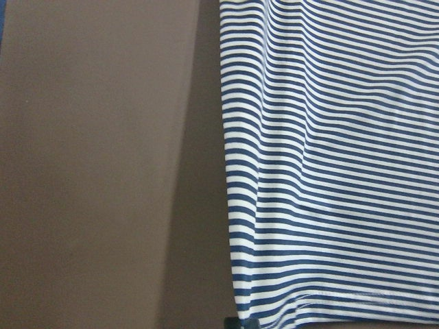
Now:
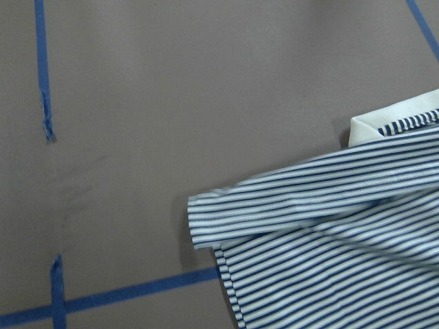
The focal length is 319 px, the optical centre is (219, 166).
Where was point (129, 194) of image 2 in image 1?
out of view
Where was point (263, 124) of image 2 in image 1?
out of view
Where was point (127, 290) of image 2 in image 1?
out of view
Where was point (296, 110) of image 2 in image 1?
out of view
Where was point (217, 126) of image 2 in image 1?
out of view
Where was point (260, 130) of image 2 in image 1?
out of view
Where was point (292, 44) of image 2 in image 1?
out of view
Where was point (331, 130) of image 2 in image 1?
out of view
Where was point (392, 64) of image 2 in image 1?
out of view
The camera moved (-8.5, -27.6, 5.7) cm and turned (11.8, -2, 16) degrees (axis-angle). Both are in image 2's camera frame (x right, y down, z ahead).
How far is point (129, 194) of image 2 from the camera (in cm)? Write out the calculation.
In image 1: out of view, so can't triangulate
Depth ~ 27.7 cm
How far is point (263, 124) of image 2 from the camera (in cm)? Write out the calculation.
In image 1: out of view, so can't triangulate
Depth ~ 29.9 cm
